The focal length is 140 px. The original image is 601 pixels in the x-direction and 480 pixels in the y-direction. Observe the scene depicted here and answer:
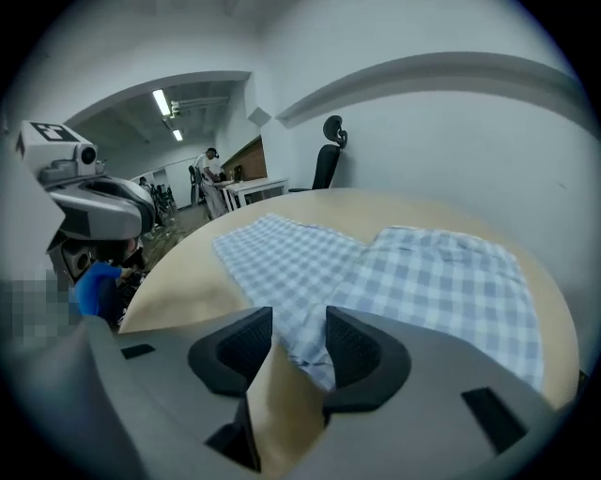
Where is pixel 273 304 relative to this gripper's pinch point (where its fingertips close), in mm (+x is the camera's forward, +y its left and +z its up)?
(48, 20, -23)

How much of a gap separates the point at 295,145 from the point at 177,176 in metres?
5.638

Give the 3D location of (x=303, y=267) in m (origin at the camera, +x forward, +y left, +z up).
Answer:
(0.203, -0.009, -0.043)

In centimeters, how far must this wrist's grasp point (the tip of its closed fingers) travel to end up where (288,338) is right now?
4.3

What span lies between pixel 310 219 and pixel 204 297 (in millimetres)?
285

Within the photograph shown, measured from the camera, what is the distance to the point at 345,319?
3.17 inches

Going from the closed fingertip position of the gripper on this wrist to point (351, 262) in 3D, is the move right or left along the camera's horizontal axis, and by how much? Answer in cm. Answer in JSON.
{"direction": "right", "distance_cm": 8.4}

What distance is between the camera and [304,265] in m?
0.206

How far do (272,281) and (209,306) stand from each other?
90 mm

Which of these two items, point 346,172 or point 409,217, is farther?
point 346,172

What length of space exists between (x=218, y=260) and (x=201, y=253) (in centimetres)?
6.6

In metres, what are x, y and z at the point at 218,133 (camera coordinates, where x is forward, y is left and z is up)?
(3.723, 2.598, 3.444)

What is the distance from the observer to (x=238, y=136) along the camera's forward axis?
2.509 metres

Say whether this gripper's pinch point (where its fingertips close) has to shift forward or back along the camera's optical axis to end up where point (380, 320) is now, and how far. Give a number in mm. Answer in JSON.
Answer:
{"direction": "back", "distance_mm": 33}

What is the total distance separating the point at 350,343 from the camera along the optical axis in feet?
0.234

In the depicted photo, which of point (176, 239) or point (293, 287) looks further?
point (176, 239)

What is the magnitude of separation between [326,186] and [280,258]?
104.8 cm

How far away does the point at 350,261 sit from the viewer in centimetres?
19.9

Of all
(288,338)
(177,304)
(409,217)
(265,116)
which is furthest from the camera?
(265,116)

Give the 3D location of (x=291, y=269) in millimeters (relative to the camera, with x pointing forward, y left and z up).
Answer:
(203, 8, -46)

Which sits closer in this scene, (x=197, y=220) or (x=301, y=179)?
(x=301, y=179)

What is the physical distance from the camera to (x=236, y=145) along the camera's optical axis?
275.5 centimetres

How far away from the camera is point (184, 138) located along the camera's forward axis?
12.832 ft

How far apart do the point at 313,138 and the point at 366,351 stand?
1.558 metres

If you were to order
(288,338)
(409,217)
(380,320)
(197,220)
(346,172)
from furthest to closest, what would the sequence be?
(197,220) → (346,172) → (409,217) → (288,338) → (380,320)

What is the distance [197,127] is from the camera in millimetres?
3787

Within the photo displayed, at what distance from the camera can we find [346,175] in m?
1.104
